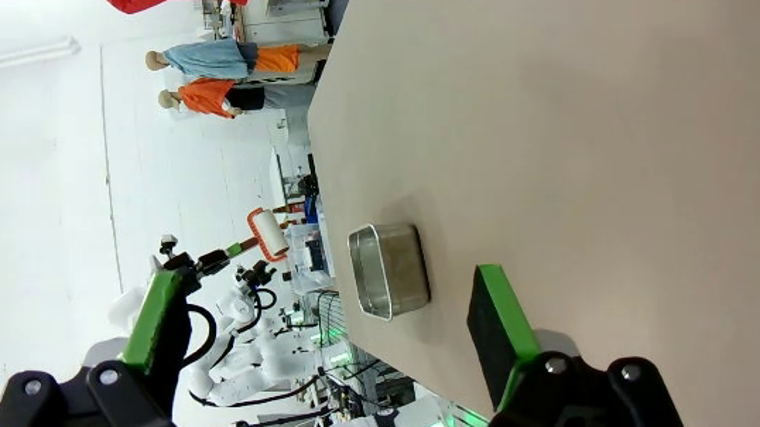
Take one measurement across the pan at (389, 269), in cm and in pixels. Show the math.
Physical size ≈ 11.5 cm
Edge pixels: (381, 225), (398, 315)
Size in the image = √((398 - 381)² + (315 - 225)²) = 92 px
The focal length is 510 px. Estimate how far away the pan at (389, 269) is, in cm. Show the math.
Depth = focal length × physical size / size in the image = 510 × 11.5 / 92 = 63.8 cm
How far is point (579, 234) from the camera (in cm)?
31.6
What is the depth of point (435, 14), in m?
0.49
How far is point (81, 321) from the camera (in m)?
4.48
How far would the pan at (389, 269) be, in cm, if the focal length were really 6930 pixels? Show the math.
Depth = focal length × physical size / size in the image = 6930 × 11.5 / 92 = 866.2 cm
